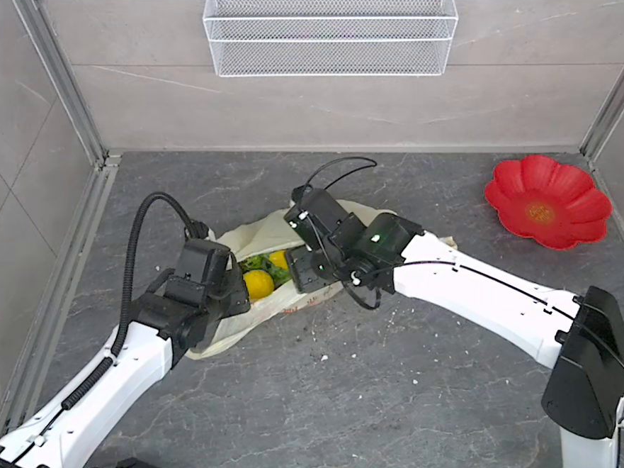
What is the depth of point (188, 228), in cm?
73.5
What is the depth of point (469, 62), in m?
1.082
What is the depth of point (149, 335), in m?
0.559
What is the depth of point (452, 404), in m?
0.862
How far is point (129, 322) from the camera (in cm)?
56.5
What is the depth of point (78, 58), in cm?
108.5
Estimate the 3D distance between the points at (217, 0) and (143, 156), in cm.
45.0
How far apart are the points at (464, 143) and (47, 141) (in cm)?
92.8
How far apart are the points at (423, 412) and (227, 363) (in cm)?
34.4
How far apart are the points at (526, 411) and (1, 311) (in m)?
0.912
